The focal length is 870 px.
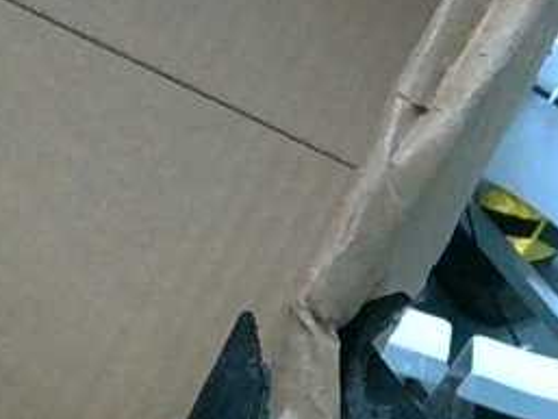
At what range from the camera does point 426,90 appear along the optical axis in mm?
83

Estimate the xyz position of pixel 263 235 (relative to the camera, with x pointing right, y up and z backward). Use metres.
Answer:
(-0.005, -0.008, -0.268)

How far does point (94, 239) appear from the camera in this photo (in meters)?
0.268

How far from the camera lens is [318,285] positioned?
0.082 metres

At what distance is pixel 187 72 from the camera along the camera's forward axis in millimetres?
282

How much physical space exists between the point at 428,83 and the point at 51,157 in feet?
0.686

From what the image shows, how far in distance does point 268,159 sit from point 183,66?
42 millimetres

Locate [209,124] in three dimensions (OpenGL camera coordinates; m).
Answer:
(-0.023, 0.027, -0.278)

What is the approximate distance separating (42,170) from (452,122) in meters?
0.212

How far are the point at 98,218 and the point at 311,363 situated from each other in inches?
7.76

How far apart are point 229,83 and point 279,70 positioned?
0.055 ft

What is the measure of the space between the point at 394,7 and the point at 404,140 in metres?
0.216

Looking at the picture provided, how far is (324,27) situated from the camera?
0.938ft

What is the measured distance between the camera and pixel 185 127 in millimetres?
277

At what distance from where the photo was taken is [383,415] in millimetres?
82

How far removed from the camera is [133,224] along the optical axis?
0.269 m

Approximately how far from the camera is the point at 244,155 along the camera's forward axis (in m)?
0.275

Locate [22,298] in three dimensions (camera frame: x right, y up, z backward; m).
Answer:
(-0.078, -0.027, -0.263)
